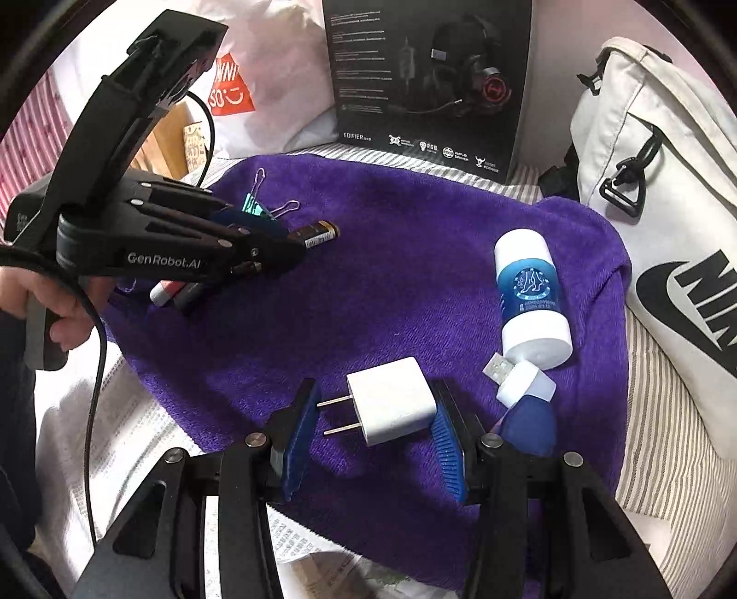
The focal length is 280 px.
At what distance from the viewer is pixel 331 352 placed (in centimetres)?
14.6

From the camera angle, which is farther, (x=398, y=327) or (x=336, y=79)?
(x=336, y=79)

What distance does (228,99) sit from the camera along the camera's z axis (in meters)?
0.224

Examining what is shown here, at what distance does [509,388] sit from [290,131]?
1.156 ft

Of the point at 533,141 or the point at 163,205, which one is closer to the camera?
the point at 163,205

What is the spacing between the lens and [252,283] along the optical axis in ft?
0.585

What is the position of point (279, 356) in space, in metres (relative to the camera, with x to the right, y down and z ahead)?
(-0.052, 0.023, 0.146)

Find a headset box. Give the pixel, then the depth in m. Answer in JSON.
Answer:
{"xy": [429, 74], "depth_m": 0.192}

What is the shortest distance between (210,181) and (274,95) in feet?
0.474

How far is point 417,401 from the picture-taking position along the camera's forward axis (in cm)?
10.1

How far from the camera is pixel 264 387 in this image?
0.136m

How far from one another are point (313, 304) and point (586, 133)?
0.268 m

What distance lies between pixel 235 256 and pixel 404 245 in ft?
0.360

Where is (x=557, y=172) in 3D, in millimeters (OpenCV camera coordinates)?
(193, -149, 226)

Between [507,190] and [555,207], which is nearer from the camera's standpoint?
[555,207]

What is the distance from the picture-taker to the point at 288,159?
0.225m

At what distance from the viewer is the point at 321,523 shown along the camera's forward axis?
9.3cm

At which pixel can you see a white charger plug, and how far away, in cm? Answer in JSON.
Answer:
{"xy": [392, 406], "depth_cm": 10.0}

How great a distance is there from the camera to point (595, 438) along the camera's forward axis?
8.8 centimetres
